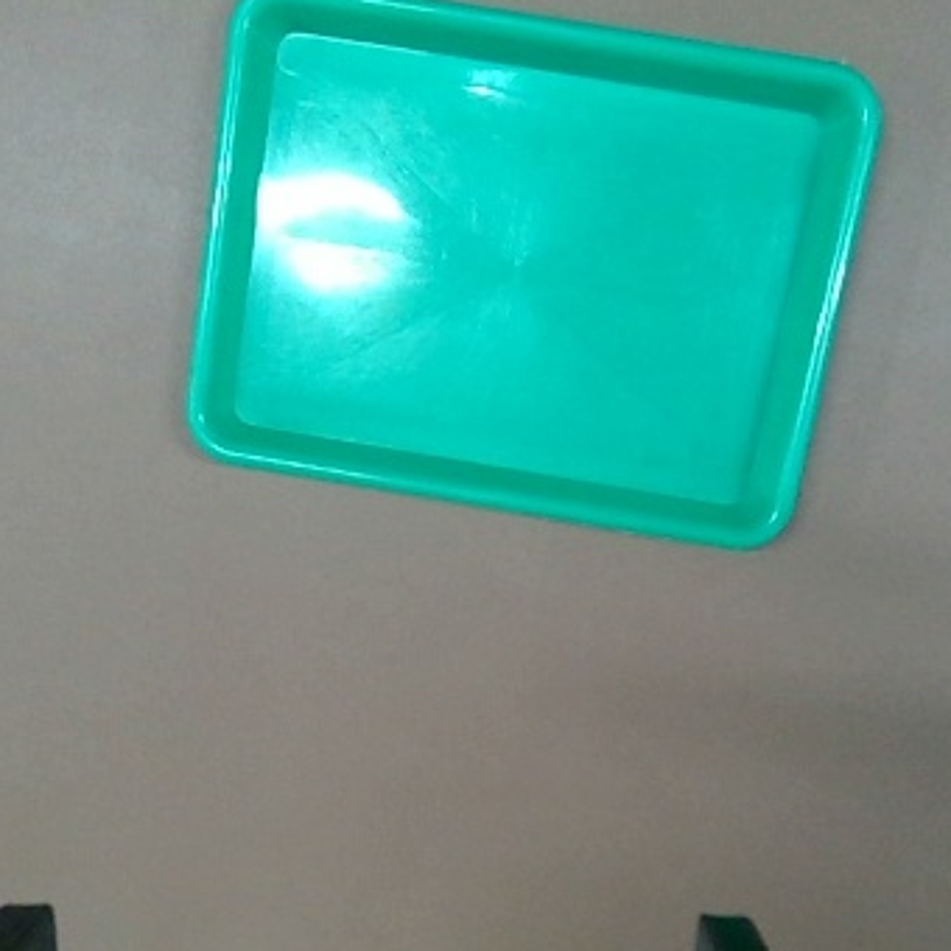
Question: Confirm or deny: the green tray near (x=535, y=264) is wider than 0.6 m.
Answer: No

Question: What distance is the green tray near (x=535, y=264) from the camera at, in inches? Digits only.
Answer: 23.4

